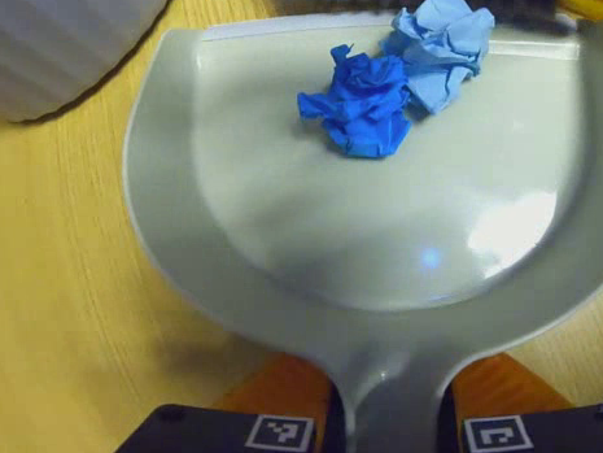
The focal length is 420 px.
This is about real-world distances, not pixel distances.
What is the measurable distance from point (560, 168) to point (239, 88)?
118 millimetres

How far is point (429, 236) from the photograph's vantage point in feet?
0.41

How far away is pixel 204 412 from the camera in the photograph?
0.279ft

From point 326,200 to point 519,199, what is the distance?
0.208ft

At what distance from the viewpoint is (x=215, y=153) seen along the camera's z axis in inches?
5.59

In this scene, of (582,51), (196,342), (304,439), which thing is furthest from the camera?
(196,342)

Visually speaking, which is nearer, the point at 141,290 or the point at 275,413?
the point at 275,413

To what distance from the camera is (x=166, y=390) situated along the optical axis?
6.07 inches

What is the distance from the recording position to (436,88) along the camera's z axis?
112 millimetres

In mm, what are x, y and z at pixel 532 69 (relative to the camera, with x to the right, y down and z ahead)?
(78, -61, 116)

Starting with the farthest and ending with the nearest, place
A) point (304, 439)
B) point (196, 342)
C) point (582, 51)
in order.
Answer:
point (196, 342), point (582, 51), point (304, 439)

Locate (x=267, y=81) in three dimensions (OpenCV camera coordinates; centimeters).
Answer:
(-1.4, -5.8, 13.8)

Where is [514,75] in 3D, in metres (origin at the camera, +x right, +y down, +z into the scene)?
(0.072, -0.058, 0.118)

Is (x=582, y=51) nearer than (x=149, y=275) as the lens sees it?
Yes

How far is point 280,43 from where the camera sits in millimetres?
136

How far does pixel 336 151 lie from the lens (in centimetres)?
13.3

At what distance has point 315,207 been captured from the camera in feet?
0.44

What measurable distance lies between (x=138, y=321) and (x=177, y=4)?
0.522 ft

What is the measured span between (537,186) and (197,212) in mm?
115

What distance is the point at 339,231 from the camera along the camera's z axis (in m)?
0.13

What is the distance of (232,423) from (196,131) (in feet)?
0.36

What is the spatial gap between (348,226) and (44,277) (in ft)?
0.50
